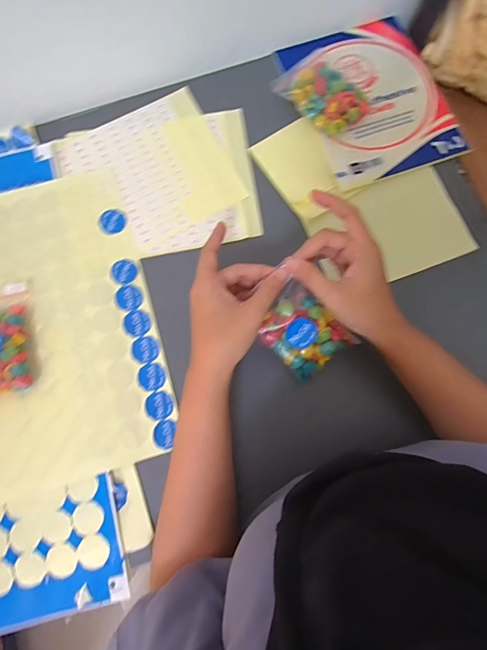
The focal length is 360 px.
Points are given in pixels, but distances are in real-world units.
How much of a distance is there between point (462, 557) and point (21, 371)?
1.247ft

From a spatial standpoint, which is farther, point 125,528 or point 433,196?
point 433,196

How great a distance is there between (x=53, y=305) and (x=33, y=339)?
41mm

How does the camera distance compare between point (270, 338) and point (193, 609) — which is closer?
point (193, 609)

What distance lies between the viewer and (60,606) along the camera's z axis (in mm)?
333

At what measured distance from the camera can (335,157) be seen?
412 mm

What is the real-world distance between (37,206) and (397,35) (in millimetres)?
486

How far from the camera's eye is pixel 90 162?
422 mm

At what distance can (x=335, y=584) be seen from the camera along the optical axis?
0.168m

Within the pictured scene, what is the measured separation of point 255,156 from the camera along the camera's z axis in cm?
42.1

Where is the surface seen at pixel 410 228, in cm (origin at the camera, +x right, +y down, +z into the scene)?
(19.9, -11.5, 43.0)

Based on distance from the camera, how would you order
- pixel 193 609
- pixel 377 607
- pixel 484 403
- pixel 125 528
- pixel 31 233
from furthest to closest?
pixel 31 233 → pixel 125 528 → pixel 484 403 → pixel 193 609 → pixel 377 607

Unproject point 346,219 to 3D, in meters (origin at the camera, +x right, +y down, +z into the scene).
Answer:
(0.086, -0.088, 0.301)

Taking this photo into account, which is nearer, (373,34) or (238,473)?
(238,473)

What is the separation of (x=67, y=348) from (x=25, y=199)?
182 millimetres

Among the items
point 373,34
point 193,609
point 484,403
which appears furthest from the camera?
point 373,34

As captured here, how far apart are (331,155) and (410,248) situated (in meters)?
0.145

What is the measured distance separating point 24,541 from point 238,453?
0.724 feet

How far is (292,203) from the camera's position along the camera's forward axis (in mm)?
409

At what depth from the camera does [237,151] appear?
1.386 ft

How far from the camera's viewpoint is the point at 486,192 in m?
0.448

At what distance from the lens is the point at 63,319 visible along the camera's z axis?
0.381 meters

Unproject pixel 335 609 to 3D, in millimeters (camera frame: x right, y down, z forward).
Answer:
(41, 126, 159)
